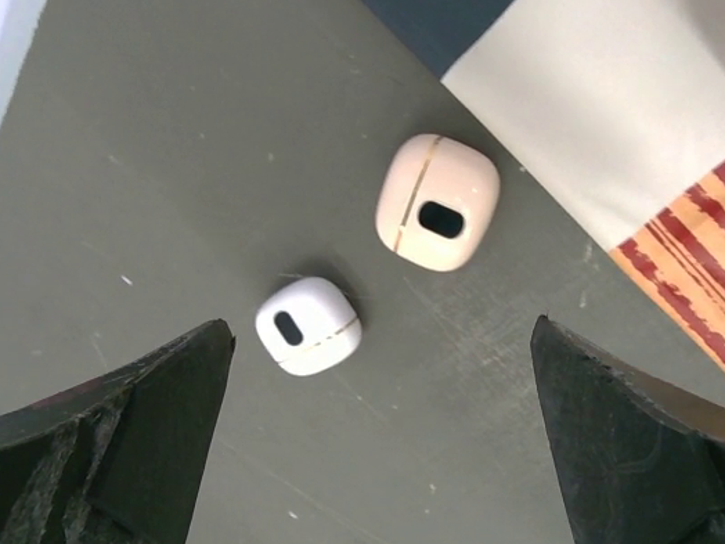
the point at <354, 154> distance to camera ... 0.241 meters.
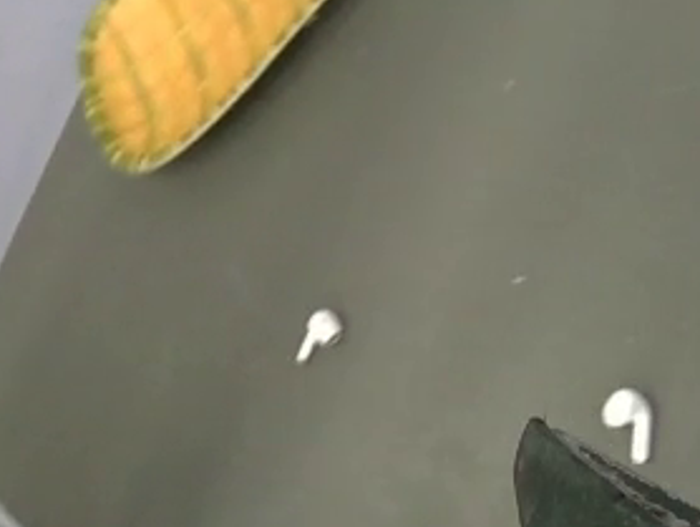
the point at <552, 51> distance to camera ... 0.521 meters.
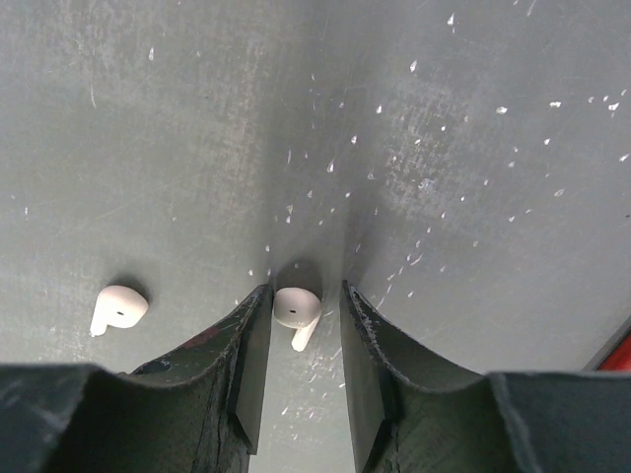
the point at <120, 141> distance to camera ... 0.127 meters.
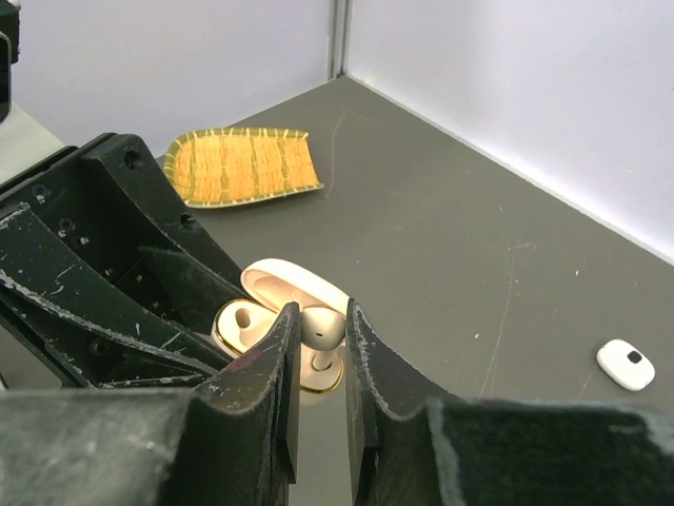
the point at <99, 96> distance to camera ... 0.565 meters.
